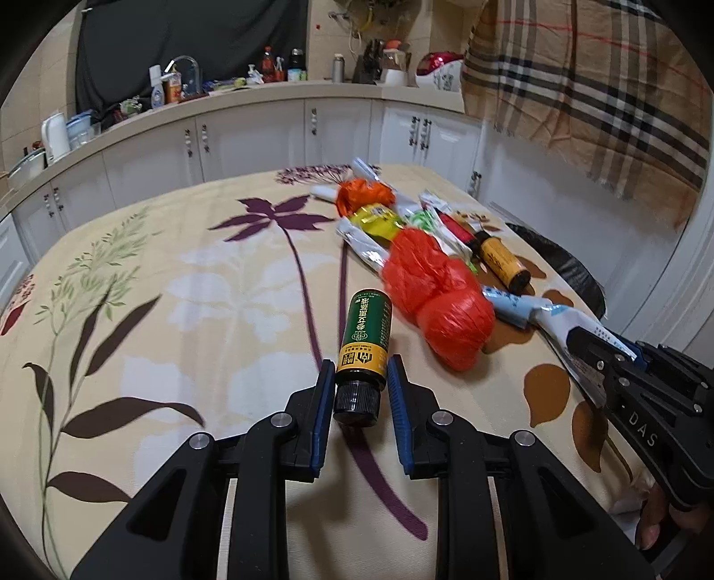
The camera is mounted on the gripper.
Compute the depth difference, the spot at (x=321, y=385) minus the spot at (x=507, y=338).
I'd say -2.9 inches.
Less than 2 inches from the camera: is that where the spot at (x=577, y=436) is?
No.
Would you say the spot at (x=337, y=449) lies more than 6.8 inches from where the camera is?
No.
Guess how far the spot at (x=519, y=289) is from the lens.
7.9 inches or so.
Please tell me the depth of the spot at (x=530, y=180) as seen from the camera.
Around 20.8 inches.
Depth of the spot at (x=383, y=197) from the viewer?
Roughly 10.1 inches.
